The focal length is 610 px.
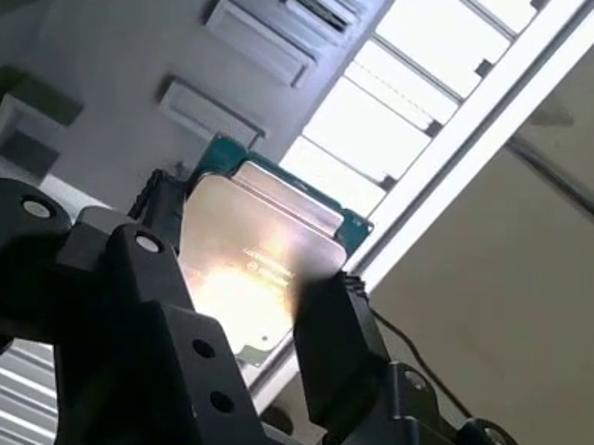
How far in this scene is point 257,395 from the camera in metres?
0.429

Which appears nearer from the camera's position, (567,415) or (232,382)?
(232,382)

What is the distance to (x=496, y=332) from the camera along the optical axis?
1466 mm

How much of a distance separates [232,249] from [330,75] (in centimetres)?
20.5

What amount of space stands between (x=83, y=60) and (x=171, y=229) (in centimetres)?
22.9

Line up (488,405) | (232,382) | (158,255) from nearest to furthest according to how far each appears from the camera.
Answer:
(232,382)
(158,255)
(488,405)

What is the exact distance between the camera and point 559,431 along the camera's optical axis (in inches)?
64.04

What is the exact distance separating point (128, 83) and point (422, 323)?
122.6cm

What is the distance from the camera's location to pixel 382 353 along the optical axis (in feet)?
0.418

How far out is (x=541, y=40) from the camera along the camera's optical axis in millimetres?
340

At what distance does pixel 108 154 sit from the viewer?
337 mm

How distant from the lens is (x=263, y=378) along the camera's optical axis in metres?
0.429

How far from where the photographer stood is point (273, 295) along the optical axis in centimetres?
15.1

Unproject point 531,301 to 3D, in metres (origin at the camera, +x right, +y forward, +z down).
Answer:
(0.532, 1.432, 0.183)

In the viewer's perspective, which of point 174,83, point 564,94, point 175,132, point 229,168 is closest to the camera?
point 229,168

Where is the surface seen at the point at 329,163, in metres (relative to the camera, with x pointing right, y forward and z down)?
(0.018, 0.360, -0.034)

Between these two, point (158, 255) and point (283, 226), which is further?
point (283, 226)

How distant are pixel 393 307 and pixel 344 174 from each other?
3.592ft

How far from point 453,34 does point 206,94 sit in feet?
0.438

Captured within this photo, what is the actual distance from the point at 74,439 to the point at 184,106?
0.254 m

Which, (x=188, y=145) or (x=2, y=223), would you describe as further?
(x=188, y=145)

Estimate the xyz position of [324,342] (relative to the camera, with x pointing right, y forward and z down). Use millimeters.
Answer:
(6, 142, 28)

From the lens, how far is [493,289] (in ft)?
4.626
